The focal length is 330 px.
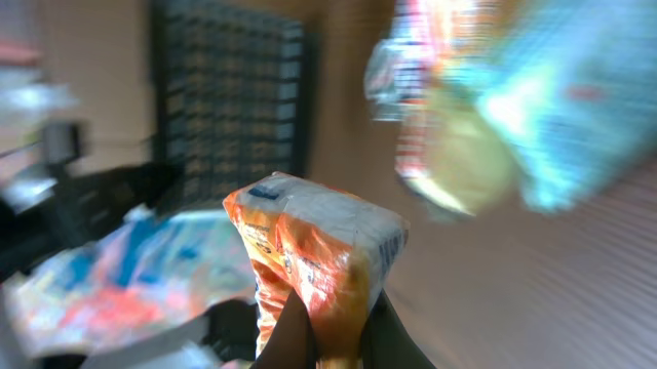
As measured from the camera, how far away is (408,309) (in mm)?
288

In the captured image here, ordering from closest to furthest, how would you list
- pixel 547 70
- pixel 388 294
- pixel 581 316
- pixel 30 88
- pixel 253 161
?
pixel 547 70, pixel 581 316, pixel 388 294, pixel 253 161, pixel 30 88

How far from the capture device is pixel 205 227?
1.063 m

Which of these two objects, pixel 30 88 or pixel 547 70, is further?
pixel 30 88

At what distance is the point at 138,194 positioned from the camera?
1.180 ft

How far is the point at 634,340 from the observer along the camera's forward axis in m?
0.127

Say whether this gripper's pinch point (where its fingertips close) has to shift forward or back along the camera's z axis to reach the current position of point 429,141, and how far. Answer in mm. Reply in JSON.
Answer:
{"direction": "forward", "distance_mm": 76}

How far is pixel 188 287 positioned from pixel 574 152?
3.916ft

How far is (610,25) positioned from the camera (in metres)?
0.108

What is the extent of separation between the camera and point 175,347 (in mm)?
497

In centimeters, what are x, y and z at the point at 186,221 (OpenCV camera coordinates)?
(-43.8, 12.2, 104.4)

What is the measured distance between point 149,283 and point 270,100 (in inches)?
32.96

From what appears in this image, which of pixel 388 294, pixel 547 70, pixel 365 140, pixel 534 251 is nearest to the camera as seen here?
pixel 547 70

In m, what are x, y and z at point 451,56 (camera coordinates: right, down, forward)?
(0.058, -0.059, 0.154)

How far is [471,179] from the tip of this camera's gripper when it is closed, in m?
0.097

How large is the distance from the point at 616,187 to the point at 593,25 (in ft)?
0.219

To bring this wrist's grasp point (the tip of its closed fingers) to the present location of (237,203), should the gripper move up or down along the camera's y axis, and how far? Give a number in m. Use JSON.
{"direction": "up", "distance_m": 0.029}

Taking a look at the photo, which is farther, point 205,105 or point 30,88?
point 30,88

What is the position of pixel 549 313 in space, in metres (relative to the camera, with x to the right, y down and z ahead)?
(0.110, 0.064, 0.161)

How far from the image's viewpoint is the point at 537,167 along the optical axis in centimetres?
13.8

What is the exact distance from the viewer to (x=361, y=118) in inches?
15.48

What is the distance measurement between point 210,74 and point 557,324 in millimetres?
540

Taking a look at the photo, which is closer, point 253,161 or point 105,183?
point 105,183

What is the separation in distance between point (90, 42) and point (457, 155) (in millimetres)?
972

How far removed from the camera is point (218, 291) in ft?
3.759

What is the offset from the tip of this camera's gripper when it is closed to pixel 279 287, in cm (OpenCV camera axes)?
(-1.4, -0.3, 0.8)

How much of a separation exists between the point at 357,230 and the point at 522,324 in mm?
152
